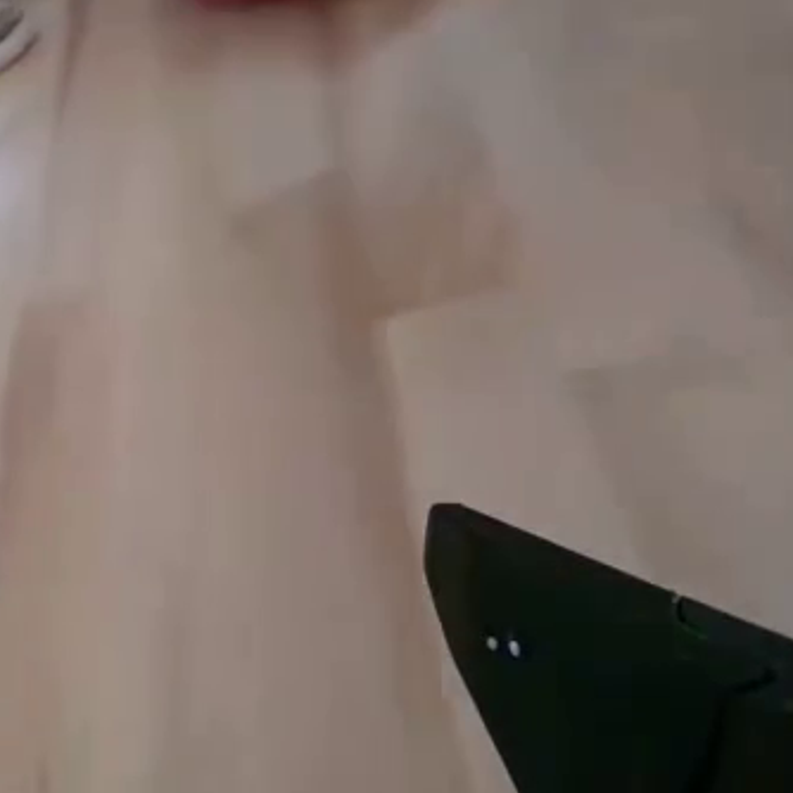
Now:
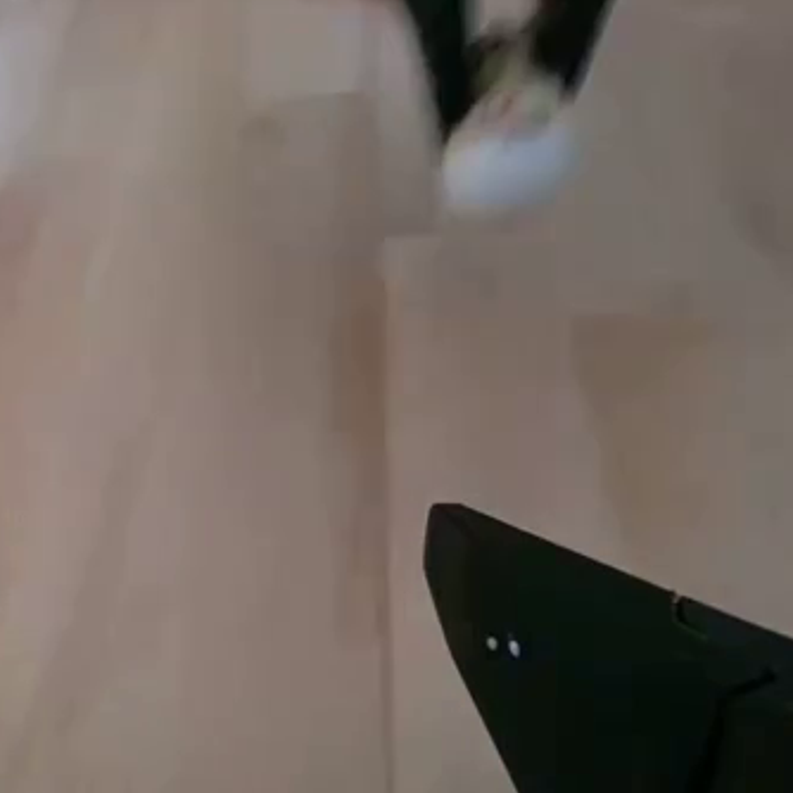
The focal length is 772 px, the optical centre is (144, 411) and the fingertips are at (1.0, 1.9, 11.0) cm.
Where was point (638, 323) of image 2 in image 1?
[641, 361]
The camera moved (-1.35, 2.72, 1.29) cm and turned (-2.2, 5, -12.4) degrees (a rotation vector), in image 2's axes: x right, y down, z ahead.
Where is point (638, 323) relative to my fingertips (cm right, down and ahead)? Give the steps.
Same point in image 1: (641, 361)
Lens distortion: small
With the camera's turn undone = (641, 361) rotated by (2.2, -5, 12.4) degrees = (554, 430)
Parallax in y = 430 − 323 = 107 px
Pixels from centre = 430 − 411 = 19 px
Depth = (focal length × move down − pixels from centre × move ahead) ÷ parallax = (772 × 2.72 − 19 × 1.29) ÷ 107 = (2099.84 − 24.51) ÷ 107 = 2075.33 ÷ 107 = 19.4 cm
Right of the camera ≈ 12.6 cm
Down from the camera ≈ -2.2 cm
From the fingertips = (right, down, depth) − fingertips = (12.6, -2.2, 19.4) − (1.0, 1.9, 11.0) = (11.6, -4.1, 8.4) cm
Would closing now pinch that exact spot? no
